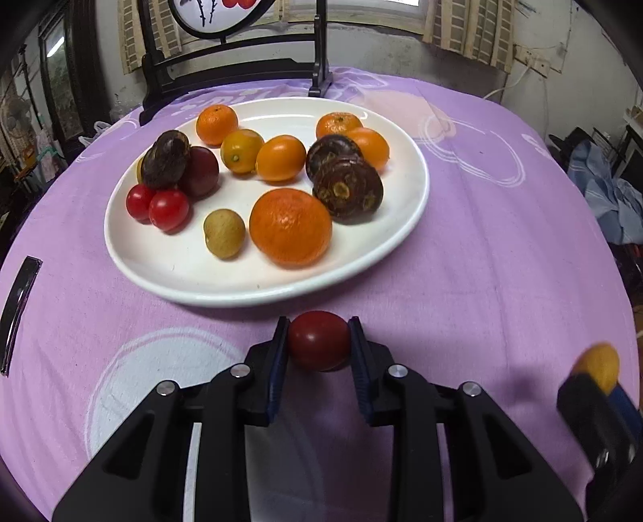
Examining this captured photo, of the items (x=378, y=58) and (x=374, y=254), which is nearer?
(x=374, y=254)

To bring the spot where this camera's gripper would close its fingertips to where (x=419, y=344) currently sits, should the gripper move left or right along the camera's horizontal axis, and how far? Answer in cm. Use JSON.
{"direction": "right", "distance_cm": 5.6}

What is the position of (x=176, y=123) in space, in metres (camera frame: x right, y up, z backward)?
(-0.209, 0.209, -0.279)

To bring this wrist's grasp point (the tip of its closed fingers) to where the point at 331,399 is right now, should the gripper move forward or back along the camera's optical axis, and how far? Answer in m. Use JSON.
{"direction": "back", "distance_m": 0.024}

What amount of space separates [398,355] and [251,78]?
0.453 m

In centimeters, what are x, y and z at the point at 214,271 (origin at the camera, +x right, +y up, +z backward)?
(-6.1, -0.4, -13.9)

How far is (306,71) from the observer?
309 millimetres

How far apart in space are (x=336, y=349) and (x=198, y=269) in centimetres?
9.5

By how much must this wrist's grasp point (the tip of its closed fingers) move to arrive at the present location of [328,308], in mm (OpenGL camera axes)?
(6, 11, -4)

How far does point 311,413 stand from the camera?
103 mm

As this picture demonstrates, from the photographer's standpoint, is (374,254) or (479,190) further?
(479,190)

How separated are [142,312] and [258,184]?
12.8 cm

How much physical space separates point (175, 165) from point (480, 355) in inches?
8.71

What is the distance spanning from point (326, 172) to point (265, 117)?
0.533ft

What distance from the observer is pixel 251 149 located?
0.170 metres

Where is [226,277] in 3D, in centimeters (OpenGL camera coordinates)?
(-5.2, -0.7, -13.6)

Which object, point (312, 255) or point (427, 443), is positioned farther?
point (312, 255)

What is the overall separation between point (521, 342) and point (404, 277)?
94 millimetres

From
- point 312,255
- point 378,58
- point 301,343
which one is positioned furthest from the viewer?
point 378,58

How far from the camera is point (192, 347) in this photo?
12.0cm

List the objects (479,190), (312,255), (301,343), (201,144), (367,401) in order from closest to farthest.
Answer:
(367,401)
(301,343)
(312,255)
(479,190)
(201,144)

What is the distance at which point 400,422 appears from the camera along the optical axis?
0.059 metres

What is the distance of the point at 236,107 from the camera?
233 mm

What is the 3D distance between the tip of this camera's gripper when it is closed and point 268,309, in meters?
0.029

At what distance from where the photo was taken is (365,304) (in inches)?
5.33

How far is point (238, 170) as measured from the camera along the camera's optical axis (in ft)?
0.588

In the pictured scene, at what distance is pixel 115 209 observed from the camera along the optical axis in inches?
5.54
